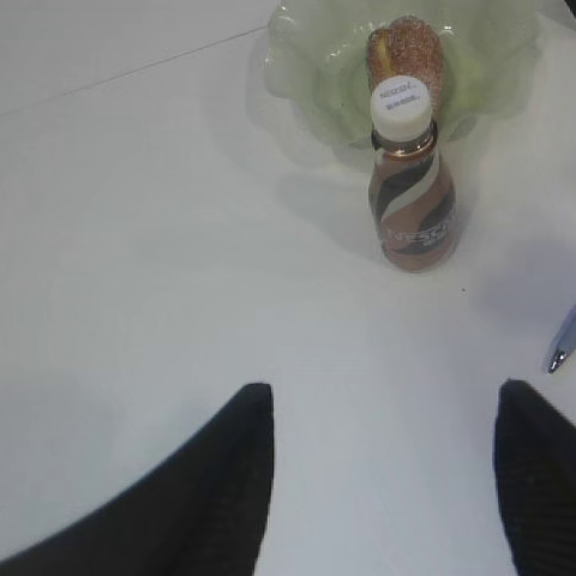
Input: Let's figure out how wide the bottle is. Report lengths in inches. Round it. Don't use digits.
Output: Two inches.
